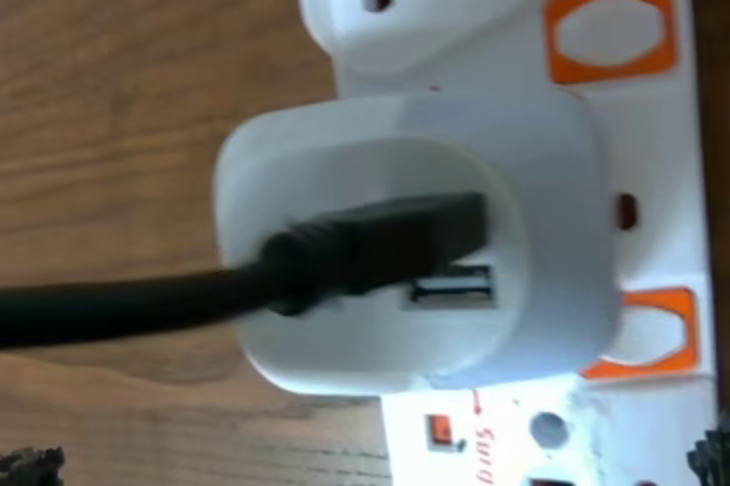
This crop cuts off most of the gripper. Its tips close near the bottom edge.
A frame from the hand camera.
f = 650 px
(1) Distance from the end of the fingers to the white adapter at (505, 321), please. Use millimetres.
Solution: 32 millimetres.
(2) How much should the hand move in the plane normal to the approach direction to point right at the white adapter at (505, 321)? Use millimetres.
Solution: 22 millimetres right, 22 millimetres up.
